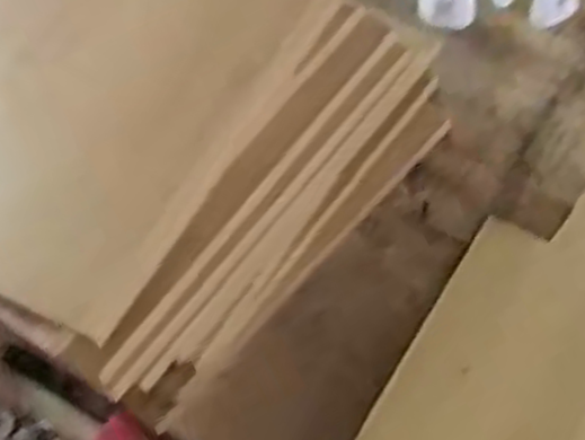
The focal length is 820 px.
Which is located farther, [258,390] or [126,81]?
[126,81]

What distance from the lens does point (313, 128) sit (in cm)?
52.9

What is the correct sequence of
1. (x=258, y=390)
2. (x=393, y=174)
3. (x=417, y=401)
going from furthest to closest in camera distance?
1. (x=393, y=174)
2. (x=258, y=390)
3. (x=417, y=401)

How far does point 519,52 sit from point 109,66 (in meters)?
0.33

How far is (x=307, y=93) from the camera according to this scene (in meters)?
0.55

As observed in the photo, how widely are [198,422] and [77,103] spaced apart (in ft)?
0.98

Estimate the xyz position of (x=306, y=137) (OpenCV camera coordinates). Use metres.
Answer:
(0.009, -0.053, 0.527)

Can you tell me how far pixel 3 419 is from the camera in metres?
1.28

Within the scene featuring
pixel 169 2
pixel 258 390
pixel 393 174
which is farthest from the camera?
pixel 169 2

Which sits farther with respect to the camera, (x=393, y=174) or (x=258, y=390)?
(x=393, y=174)

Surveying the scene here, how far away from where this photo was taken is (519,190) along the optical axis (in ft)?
1.89

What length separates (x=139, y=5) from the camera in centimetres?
65.4

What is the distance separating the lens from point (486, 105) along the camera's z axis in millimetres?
626

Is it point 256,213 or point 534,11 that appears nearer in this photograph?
point 256,213

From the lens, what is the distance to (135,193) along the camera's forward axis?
71.5 centimetres

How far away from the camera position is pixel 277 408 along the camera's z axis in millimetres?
529

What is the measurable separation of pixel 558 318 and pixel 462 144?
0.543 ft

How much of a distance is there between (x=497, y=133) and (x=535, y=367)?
0.660ft

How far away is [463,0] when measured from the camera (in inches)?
25.92

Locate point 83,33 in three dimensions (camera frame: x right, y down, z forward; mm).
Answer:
(-164, -148, 661)

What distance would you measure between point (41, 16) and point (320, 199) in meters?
0.27

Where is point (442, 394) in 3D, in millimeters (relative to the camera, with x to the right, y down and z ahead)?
(87, 100, 474)
